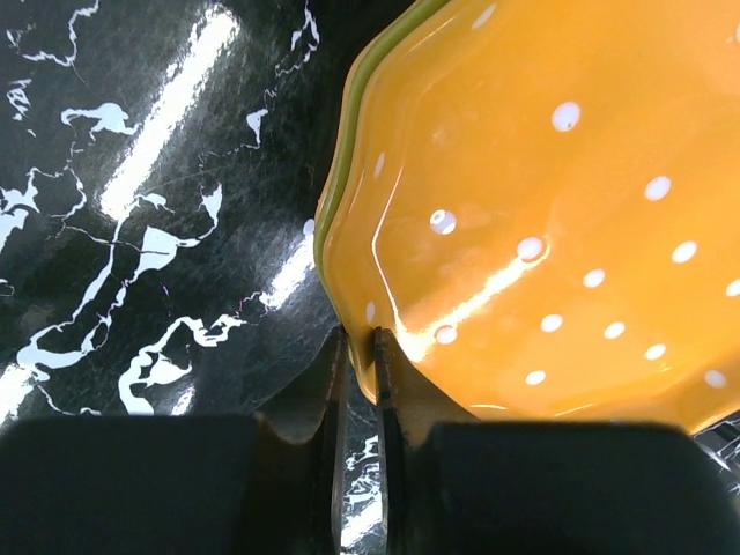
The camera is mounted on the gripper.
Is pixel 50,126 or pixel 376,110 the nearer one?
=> Pixel 376,110
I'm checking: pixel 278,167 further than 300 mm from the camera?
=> No
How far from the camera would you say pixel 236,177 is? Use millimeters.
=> Approximately 163 mm
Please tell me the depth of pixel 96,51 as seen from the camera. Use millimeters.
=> Approximately 138 mm
